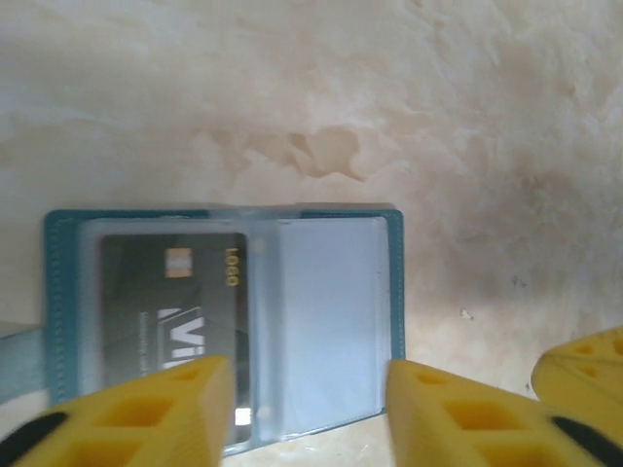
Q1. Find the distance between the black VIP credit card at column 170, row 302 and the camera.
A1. Roughly 14.4 cm

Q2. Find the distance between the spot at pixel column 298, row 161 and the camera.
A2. Roughly 18.0 cm

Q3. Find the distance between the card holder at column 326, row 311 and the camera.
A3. Roughly 17.5 cm

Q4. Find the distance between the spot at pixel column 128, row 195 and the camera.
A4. Roughly 14.7 cm

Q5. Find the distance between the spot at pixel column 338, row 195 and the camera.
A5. Roughly 18.9 cm

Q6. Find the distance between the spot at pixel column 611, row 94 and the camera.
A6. Roughly 30.7 cm

